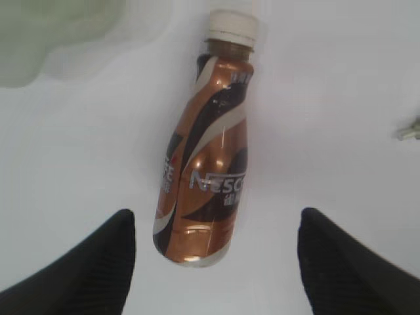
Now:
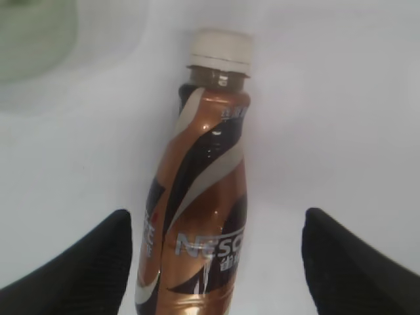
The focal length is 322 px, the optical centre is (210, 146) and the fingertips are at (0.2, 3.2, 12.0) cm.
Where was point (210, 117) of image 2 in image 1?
[222, 79]
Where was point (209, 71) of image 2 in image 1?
[222, 43]
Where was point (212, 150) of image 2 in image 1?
[221, 107]
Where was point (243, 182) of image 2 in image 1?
[245, 138]
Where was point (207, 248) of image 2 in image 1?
[215, 184]
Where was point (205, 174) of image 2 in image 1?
[215, 124]
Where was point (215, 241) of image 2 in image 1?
[221, 179]
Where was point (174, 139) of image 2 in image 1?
[192, 98]
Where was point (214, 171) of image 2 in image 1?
[222, 123]
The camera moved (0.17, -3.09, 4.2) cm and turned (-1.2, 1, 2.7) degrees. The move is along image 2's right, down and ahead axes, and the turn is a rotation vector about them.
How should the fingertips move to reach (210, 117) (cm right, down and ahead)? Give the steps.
Same point in image 1: (222, 79)
Lens distortion: small
Corrected for the turn = (222, 79) rotated by (1.2, -1, -2.7) degrees = (213, 72)
Shift in y = 72 - 117 = -45 px
Pixels from centre = 72 - 146 = -74 px
Depth = (focal length * move down - pixels from centre * move ahead) / shift = (322 * (-3.09) - (-74) * 4.2) / (-45) = (-994.98 - (-310.8)) / (-45) = -684.18 / (-45) = 15.2 cm
Right of the camera = (x - centre x) * depth / focal length = (210 - 210) * 15.2 / 322 = 0.0 cm
Down from the camera = (y - centre y) * depth / focal length = (117 - 146) * 15.2 / 322 = -1.4 cm
Offset = (right, down, depth) - fingertips = (0.0, -1.4, 15.2) - (0.2, 3.2, 12.0) = (-0.2, -4.6, 3.2) cm
Would closing now pinch that exact spot? no
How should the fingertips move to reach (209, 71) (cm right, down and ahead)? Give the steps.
Same point in image 1: (222, 43)
Lens distortion: small
Corrected for the turn = (222, 43) rotated by (1.2, -1, -2.7) degrees = (211, 35)
Shift in y = 35 - 71 = -36 px
Pixels from centre = 35 - 146 = -111 px
Depth = (focal length * move down - pixels from centre * move ahead) / shift = (322 * (-3.09) - (-111) * 4.2) / (-36) = (-994.98 - (-466.2)) / (-36) = -528.78 / (-36) = 14.7 cm
Right of the camera = (x - centre x) * depth / focal length = (209 - 210) * 14.7 / 322 = 0.0 cm
Down from the camera = (y - centre y) * depth / focal length = (71 - 146) * 14.7 / 322 = -3.4 cm
Offset = (right, down, depth) - fingertips = (0.0, -3.4, 14.7) - (0.2, 3.2, 12.0) = (-0.2, -6.6, 2.7) cm
Would closing now pinch that exact spot? no
